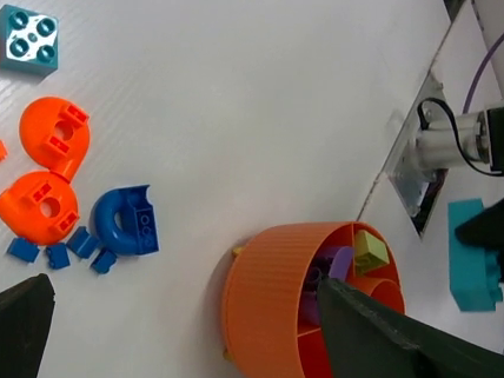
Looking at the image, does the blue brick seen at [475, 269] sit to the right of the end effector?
yes
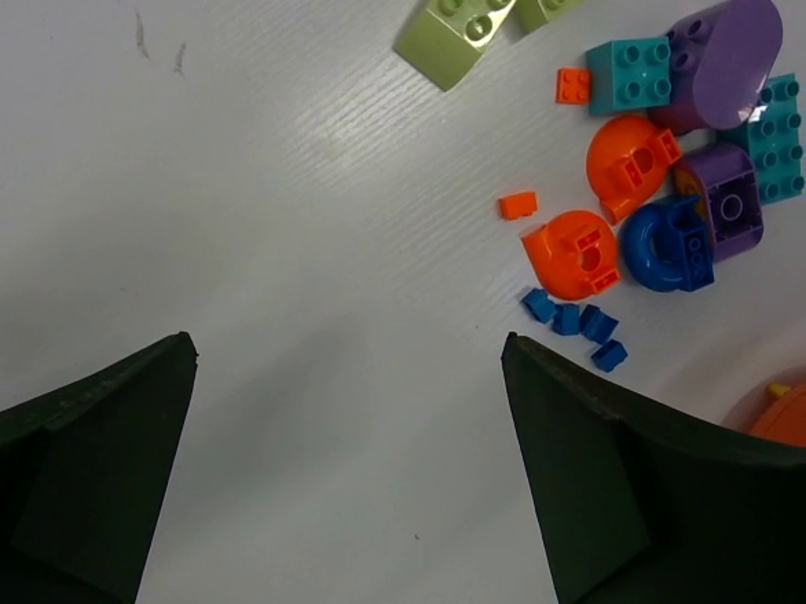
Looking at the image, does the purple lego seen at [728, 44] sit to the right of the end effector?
yes
